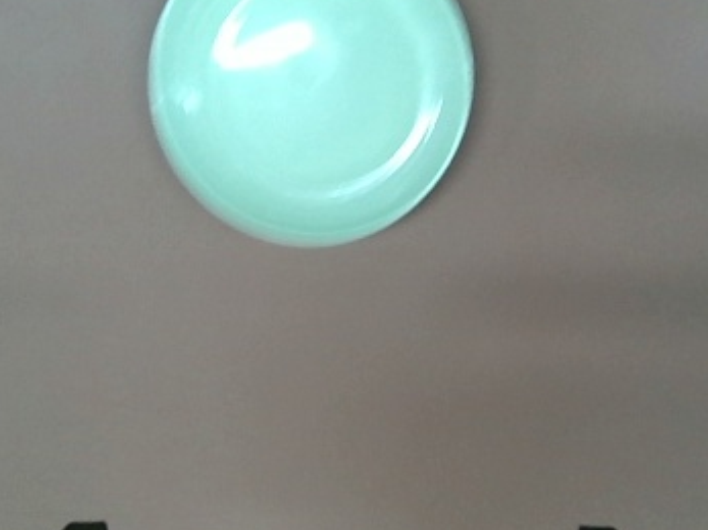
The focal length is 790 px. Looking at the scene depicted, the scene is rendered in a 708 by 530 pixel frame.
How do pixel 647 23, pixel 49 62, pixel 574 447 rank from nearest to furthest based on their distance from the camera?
1. pixel 647 23
2. pixel 49 62
3. pixel 574 447

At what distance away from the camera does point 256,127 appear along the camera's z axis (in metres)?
0.52

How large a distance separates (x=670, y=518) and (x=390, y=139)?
13.65 inches

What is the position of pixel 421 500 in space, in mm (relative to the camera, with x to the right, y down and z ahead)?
(50, 174, 581)

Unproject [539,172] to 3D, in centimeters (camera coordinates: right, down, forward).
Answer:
(12.3, -6.1, 51.9)

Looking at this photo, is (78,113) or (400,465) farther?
(400,465)

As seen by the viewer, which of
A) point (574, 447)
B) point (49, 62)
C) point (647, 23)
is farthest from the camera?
point (574, 447)

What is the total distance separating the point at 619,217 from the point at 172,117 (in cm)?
29.9

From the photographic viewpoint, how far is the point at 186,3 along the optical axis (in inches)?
19.47

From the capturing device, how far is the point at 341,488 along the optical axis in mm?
584

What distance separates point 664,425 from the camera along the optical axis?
555 mm

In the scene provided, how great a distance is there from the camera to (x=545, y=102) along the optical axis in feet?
1.67

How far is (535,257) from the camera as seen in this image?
1.749 feet

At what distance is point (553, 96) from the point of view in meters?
0.51

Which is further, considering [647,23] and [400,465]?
[400,465]

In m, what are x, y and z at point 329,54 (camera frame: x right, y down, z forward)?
(-0.015, -0.135, 0.508)

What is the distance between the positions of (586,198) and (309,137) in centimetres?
18.8

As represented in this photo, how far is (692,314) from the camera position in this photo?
535 mm

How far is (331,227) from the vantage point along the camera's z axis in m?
0.52

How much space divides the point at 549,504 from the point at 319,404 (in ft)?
0.61

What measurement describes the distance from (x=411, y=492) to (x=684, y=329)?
8.99 inches

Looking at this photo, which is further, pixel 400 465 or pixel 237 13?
pixel 400 465

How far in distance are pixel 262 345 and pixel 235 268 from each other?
5.8 cm
